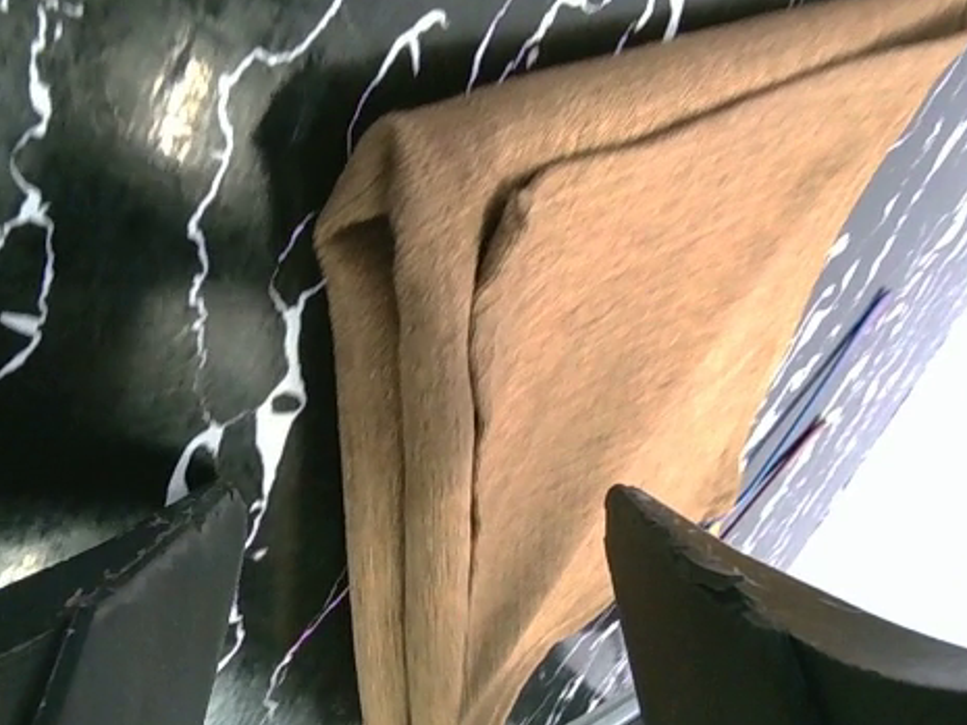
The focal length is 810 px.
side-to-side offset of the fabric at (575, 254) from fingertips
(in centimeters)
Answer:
3.0 centimeters right, approximately.
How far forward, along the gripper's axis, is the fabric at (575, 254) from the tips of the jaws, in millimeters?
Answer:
Approx. 45 millimeters.
